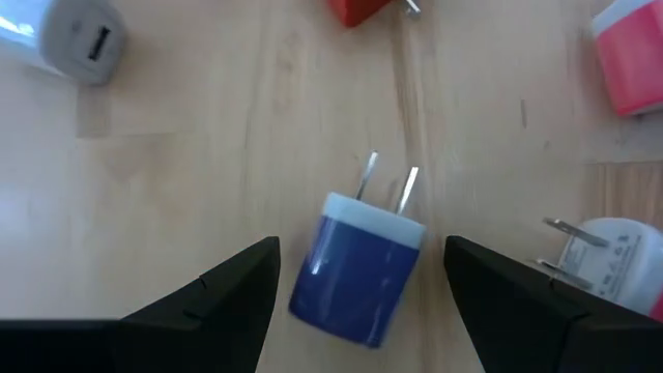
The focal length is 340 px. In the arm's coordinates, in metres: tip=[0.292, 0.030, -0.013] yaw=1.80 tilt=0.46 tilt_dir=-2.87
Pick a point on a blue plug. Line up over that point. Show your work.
Blue plug: at (356, 266)
Where the gripper would land: (365, 248)
Error right in the image ≈ -0.004 m
Error up in the image ≈ -0.003 m
Image right, in the arm's axes = (cos(yaw), sin(yaw)) = (cos(1.80), sin(1.80)) = (-0.227, 0.974)
Image up, in the arm's axes = (-sin(yaw), cos(yaw)) = (-0.974, -0.227)
Move = error right · image right + error up · image up = -0.004 · (-0.227, 0.974) + (-0.003) · (-0.974, -0.227) = (0.004, -0.003) m
New position = tip + move = (0.292, 0.030) + (0.004, -0.003) = (0.296, 0.027) m
Distance to move = √(0.004² + (-0.003)²) = 0.005 m
Lined up already (within 0.02 m)? 0.005 < 0.02, so yes
